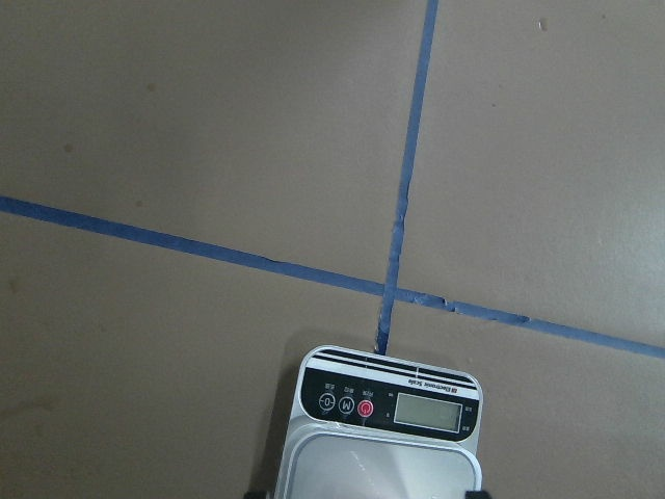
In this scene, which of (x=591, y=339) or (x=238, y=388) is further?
(x=591, y=339)

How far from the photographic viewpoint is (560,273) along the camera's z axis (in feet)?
1.431

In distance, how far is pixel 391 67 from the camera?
1.353 ft

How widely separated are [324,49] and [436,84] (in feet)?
0.338

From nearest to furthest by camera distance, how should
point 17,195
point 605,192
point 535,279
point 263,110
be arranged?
point 17,195, point 263,110, point 535,279, point 605,192

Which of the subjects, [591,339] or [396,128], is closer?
[396,128]

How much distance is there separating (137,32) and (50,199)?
0.138 meters

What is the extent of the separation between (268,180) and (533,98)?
266 millimetres

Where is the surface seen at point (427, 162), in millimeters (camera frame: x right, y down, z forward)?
(80, -76, 411)

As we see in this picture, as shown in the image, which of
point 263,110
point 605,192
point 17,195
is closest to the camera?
point 17,195

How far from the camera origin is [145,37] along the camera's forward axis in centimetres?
35.7

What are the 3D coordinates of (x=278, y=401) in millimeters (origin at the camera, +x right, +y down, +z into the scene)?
(-39, 109, 351)

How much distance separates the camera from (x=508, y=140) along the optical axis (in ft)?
1.436

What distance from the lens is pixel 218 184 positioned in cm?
36.0

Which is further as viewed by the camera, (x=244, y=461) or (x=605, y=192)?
(x=605, y=192)

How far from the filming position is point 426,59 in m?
0.423

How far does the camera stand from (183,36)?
36.5 centimetres

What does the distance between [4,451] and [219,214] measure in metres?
0.204

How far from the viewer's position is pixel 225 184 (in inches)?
14.22

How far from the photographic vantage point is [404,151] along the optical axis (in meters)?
0.406

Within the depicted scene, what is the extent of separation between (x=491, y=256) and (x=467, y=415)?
0.135m

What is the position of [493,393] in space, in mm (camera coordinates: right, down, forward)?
(133, 117, 402)

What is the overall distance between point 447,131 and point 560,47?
0.529ft
